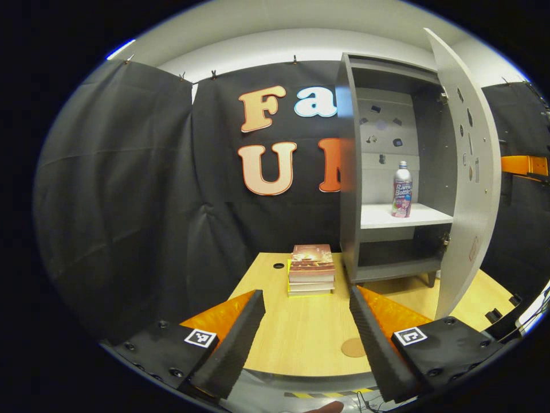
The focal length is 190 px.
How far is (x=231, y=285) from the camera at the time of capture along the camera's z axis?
1.146 meters

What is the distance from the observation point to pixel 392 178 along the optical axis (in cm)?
69.9

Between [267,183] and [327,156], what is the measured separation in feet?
1.211

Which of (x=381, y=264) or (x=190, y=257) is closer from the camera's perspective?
(x=381, y=264)

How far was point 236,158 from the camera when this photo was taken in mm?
1048

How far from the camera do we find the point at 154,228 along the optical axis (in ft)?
2.484

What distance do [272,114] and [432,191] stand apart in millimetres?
943

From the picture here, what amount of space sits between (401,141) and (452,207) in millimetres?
430

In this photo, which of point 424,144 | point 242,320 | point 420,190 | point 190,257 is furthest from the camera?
point 190,257

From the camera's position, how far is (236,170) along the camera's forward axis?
1064 mm

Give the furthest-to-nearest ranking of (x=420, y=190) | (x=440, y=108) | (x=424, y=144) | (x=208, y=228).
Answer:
(x=208, y=228) → (x=420, y=190) → (x=424, y=144) → (x=440, y=108)

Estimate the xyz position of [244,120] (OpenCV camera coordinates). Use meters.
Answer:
(-0.199, -0.577, 0.981)

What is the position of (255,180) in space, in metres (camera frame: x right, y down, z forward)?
(-0.116, -0.169, 1.037)

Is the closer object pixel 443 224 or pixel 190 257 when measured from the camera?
pixel 443 224

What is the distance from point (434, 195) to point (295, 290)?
720 millimetres

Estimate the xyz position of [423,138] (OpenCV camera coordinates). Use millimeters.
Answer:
(645, -359, 563)

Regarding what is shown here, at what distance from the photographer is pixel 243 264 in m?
1.184

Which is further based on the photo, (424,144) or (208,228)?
(208,228)

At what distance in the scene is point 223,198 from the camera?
3.633 ft

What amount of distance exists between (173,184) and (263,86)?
0.845 meters

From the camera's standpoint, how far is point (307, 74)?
85.6cm

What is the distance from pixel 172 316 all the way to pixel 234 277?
565 millimetres

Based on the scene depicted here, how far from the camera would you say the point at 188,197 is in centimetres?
97.6
